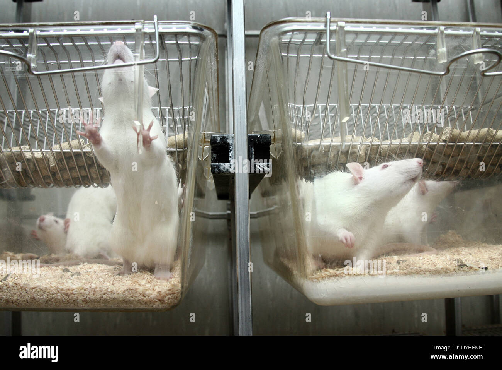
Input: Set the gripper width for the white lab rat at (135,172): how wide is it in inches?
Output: around 2.4 inches
